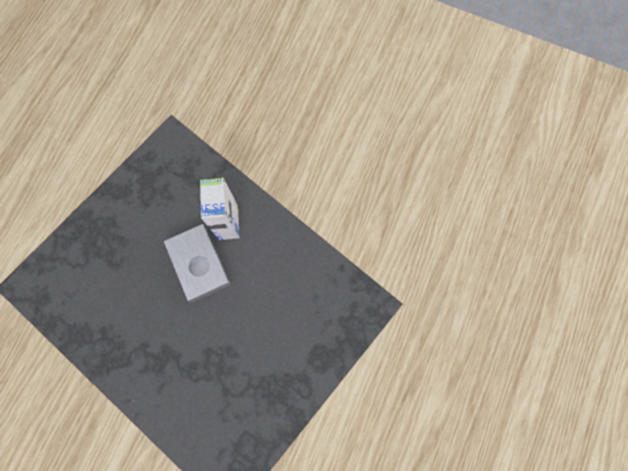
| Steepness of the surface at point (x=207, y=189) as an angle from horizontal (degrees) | 0 |
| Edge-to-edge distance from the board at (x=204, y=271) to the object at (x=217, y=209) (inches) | 0.3 |
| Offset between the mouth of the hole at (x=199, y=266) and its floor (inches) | 0.5 |
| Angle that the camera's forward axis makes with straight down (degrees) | 14 |
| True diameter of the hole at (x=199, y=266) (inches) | 1.0 |
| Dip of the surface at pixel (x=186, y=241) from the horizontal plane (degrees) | 0 |
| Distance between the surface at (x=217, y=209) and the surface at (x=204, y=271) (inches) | 4.2 |
